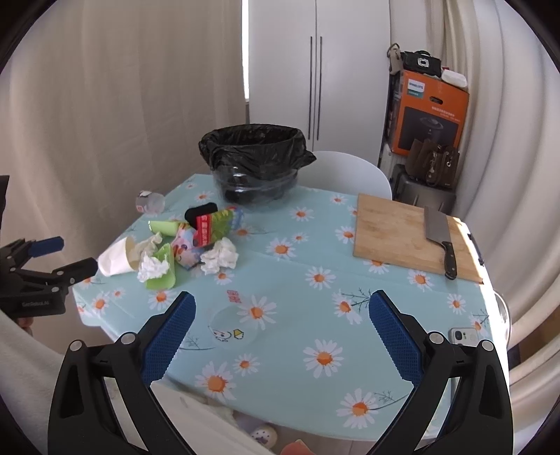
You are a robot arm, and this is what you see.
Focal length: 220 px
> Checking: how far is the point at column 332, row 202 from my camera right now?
23.2 inches
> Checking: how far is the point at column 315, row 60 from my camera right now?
42.4 inches
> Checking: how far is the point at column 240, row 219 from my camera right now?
17.5 inches
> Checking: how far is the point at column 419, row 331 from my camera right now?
2.7 inches
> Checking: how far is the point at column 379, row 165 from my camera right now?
55.6 inches
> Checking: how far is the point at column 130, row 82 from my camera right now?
19.5 inches
